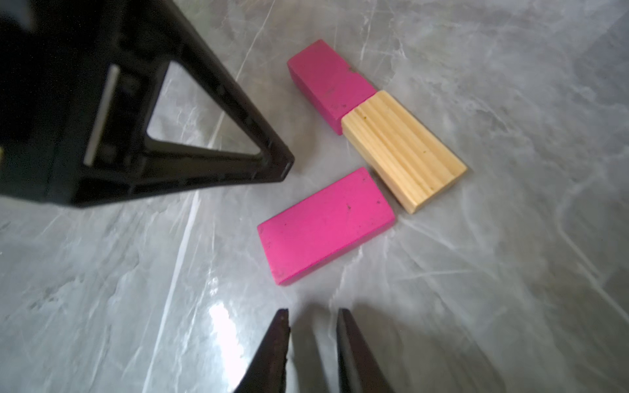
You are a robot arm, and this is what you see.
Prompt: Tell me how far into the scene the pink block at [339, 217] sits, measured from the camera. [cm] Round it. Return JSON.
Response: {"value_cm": 10}

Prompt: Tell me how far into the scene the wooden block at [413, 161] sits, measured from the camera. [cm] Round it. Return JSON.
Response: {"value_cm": 10}

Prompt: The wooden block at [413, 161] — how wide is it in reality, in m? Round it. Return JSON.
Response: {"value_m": 0.03}

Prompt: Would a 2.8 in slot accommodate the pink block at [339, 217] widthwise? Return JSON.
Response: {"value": true}

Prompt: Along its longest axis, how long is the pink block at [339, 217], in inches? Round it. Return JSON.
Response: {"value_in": 2}

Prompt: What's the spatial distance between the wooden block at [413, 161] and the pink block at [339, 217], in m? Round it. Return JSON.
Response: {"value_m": 0.04}

